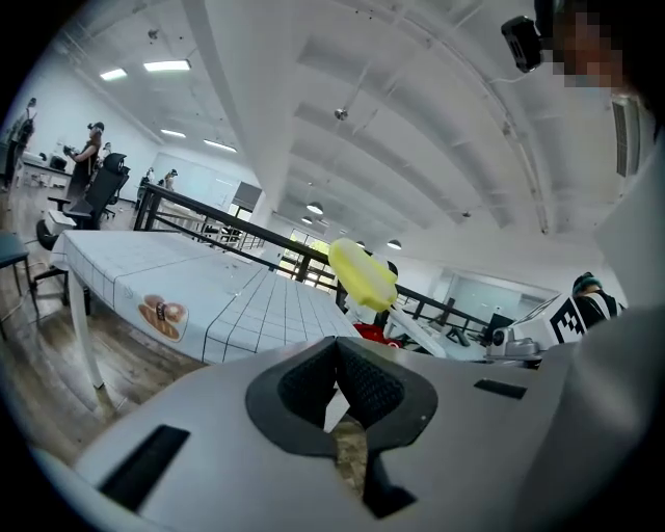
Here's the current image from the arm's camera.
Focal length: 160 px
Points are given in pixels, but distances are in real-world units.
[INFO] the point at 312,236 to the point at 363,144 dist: 4.38m
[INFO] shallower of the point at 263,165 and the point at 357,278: the point at 357,278
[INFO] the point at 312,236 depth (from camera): 6.83m
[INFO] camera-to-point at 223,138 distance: 3.13m
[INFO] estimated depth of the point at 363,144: 3.07m
